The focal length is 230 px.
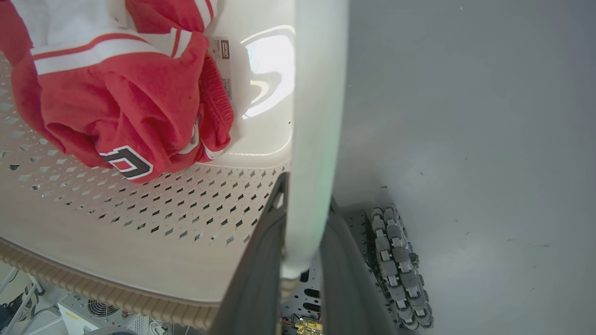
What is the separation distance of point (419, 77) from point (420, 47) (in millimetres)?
45

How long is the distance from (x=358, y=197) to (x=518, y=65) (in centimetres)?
33.7

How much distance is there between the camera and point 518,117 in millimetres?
359

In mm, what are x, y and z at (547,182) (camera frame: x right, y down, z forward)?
(449, 32, 387)

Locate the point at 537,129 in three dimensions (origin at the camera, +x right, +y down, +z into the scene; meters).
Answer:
(0.397, -0.058, 0.359)

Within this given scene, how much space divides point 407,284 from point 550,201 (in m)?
0.340

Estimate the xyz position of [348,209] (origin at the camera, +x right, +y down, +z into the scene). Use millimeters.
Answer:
(114, 96, 498)

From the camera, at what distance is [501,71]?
340mm

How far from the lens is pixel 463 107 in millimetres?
373

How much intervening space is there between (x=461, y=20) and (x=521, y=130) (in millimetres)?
207

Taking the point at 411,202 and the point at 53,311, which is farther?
the point at 53,311

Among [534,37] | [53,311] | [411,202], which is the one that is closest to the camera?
[534,37]

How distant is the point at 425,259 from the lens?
0.505m

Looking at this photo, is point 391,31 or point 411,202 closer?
point 391,31

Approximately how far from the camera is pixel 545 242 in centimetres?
42.8

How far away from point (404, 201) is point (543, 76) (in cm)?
29.3

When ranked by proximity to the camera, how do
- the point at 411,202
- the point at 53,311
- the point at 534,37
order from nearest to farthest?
the point at 534,37, the point at 411,202, the point at 53,311

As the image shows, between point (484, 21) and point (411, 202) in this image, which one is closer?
point (484, 21)

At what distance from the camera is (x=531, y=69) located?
1.081 ft

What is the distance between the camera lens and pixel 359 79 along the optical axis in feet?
1.285

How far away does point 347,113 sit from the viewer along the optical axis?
418 millimetres

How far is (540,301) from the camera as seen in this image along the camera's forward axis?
0.482 meters

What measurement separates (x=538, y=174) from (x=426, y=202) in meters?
0.190
